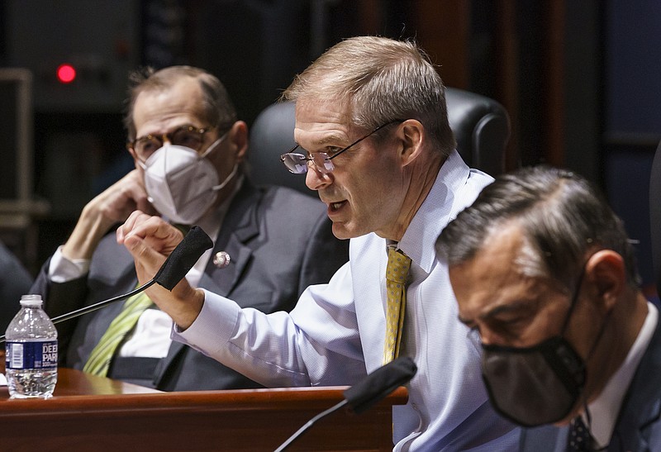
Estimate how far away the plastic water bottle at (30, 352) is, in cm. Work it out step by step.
Endpoints: (31, 294), (31, 398)
True size ≈ 14.5 cm
Size in the image = 398 - 294 = 104 px
Focal length ≈ 4910 px
Depth = focal length * true size / size in the image = 4910 * 14.5 / 104 = 684.6 cm
